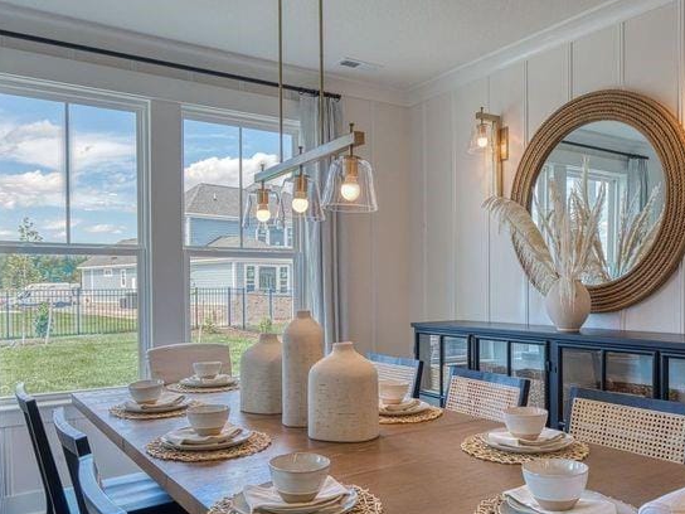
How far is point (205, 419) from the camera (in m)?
1.830
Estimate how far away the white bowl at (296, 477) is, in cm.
126.0
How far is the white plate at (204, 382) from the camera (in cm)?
276.2
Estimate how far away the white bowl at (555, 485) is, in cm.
118.3
